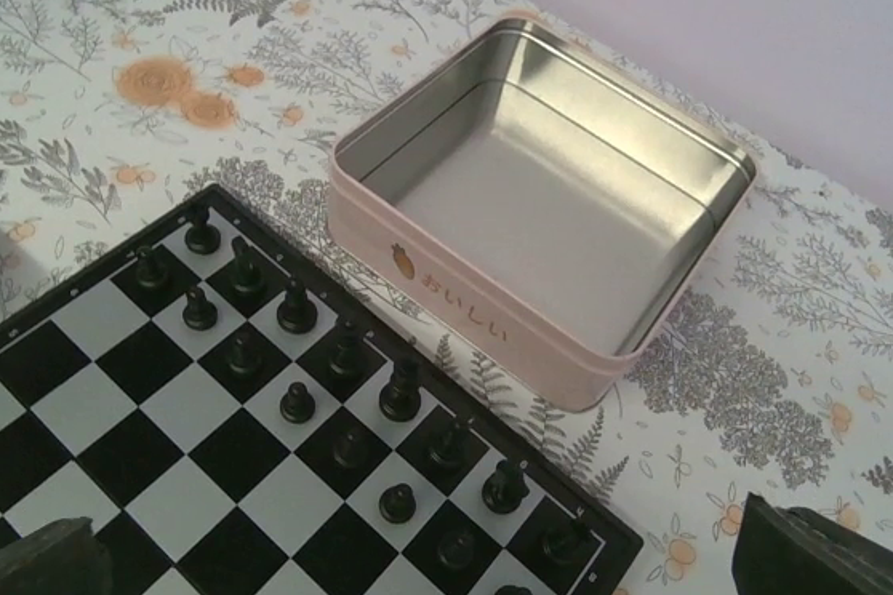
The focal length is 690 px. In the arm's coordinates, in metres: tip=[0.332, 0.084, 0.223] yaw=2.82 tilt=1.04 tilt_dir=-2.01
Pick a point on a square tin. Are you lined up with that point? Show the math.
Square tin: at (493, 312)
Where the gripper would land if it went straight down: below the image
Offset right in the image ≈ 0.061 m
Offset up in the image ≈ 0.159 m
Image right, in the arm's axes = (cos(yaw), sin(yaw)) = (cos(2.82), sin(2.82)) = (-0.949, 0.316)
Image up, in the arm's axes = (-sin(yaw), cos(yaw)) = (-0.316, -0.949)
Move = offset right * image right + offset up * image up = 0.061 * (-0.949, 0.316) + 0.159 * (-0.316, -0.949) = (-0.108, -0.132) m
Goal = tip + move = (0.332, 0.084) + (-0.108, -0.132) = (0.224, -0.048) m
Length of the move = sqrt((-0.108)^2 + (-0.132)^2) = 0.171 m
Lined up (within 0.02 m)? 0.171 >= 0.02, so no
